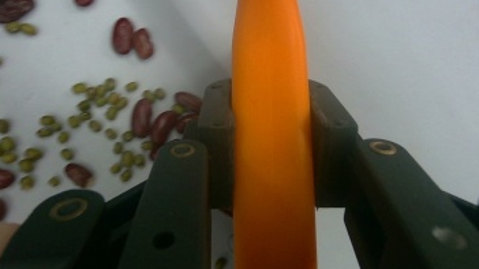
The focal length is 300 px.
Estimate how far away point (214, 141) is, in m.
0.068
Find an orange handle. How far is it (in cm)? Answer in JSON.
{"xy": [273, 200], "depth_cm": 6.7}
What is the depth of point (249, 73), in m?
0.072
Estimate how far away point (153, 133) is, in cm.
12.6
